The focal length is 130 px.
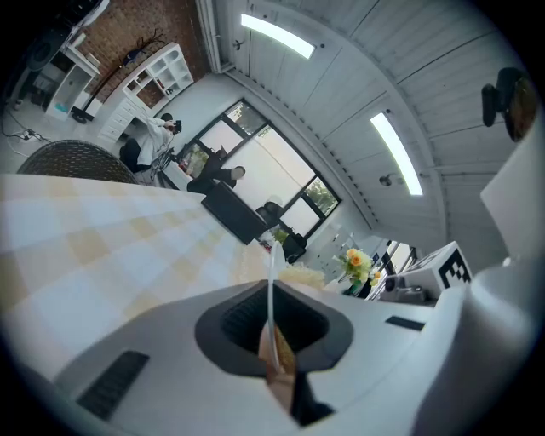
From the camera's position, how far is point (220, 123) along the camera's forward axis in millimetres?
2470

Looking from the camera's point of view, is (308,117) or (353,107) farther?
(308,117)

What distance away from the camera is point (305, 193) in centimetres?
284.7

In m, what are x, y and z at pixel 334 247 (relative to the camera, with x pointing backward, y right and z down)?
(-2.336, 1.240, 0.603)

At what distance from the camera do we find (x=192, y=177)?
97.48 inches

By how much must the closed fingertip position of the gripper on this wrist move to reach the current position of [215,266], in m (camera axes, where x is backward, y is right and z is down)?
(-0.077, -0.096, 0.025)

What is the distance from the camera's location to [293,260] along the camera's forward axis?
8.031 ft

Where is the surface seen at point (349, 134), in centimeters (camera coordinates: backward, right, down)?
(-177.3, 134.1, -140.8)

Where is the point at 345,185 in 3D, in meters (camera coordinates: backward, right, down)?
(-2.607, 1.665, -0.704)

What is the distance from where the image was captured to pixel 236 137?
100.92 inches

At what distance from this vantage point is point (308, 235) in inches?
115.22

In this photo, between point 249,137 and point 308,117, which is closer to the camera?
point 308,117

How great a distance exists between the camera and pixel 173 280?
104mm

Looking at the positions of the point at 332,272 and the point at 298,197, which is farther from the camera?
the point at 298,197

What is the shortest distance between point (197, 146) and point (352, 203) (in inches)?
151.37

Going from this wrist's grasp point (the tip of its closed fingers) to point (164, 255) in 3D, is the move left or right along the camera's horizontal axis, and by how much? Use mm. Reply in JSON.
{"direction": "left", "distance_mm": 128}

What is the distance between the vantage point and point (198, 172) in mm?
2493

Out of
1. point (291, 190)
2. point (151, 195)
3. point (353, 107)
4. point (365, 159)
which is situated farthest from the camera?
point (291, 190)

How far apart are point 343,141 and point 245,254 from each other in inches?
104.27

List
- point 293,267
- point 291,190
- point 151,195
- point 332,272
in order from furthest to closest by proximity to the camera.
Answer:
1. point 291,190
2. point 332,272
3. point 151,195
4. point 293,267

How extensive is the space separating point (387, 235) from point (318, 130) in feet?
9.353

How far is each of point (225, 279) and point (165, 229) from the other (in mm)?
114

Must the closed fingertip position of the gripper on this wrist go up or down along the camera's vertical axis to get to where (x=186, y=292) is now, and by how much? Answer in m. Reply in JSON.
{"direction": "down", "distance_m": 0.024}

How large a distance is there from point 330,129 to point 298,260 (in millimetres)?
2627

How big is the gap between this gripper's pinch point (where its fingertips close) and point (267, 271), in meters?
0.277

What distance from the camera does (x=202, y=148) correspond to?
245.3 cm

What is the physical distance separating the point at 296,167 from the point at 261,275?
9.404 feet
